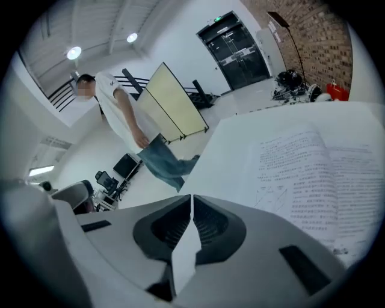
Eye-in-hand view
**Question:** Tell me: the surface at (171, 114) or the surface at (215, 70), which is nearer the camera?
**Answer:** the surface at (171, 114)

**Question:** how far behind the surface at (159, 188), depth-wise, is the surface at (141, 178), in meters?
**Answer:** about 0.82 m

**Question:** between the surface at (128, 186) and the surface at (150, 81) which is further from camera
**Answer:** the surface at (128, 186)

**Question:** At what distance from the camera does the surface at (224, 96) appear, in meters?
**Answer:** about 3.84 m

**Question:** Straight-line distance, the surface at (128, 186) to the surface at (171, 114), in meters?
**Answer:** about 2.91 m

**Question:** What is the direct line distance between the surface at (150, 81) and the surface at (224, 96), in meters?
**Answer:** about 3.44 m

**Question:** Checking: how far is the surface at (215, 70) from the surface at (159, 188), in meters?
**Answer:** about 5.19 m

